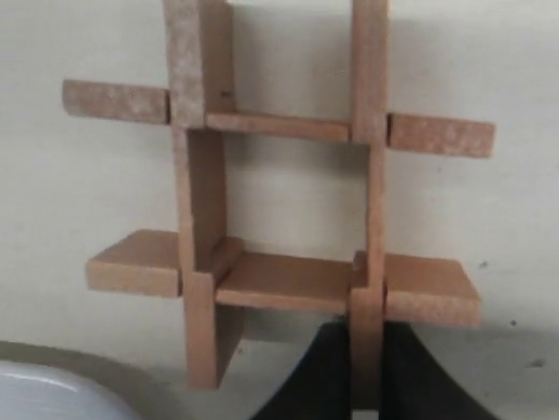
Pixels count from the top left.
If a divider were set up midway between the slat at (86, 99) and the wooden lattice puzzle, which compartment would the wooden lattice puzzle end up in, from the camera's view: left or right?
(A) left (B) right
B
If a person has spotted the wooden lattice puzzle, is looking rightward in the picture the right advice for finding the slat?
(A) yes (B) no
B
